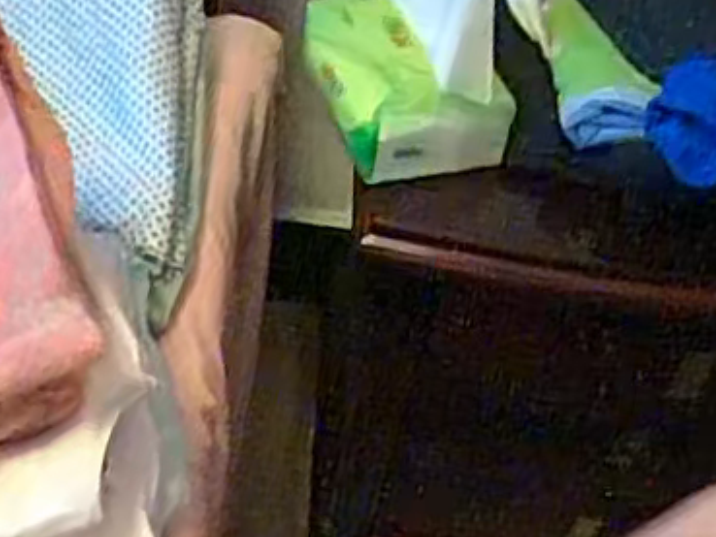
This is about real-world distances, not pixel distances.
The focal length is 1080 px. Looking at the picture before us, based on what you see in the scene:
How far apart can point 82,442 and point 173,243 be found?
0.216 meters

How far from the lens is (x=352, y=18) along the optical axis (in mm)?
711

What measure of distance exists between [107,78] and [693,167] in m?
0.365

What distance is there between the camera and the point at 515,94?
0.726 metres

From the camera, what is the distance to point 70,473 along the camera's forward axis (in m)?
0.435

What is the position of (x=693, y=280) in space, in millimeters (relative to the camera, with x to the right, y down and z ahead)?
(215, 9, 715)

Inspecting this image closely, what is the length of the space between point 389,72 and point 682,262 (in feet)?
0.726

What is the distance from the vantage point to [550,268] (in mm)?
703

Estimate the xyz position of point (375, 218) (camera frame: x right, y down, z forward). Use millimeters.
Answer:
(10, -31, 695)

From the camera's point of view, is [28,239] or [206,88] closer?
[28,239]

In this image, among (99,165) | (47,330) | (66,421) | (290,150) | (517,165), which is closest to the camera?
(47,330)

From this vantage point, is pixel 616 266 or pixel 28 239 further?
pixel 616 266

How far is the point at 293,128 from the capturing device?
1.140m

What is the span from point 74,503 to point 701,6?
0.585m

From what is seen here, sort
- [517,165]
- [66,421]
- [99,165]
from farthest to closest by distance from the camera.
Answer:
[517,165], [99,165], [66,421]

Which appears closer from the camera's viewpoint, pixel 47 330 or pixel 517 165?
pixel 47 330

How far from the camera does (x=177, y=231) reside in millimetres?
645

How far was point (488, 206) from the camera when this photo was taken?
2.307 feet

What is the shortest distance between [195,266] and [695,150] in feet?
1.045

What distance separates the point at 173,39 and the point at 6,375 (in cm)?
36.0

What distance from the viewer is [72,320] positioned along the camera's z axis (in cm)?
40.3

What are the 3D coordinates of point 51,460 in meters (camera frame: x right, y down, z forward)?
(-0.126, 0.078, 0.431)

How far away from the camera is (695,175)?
0.692 metres
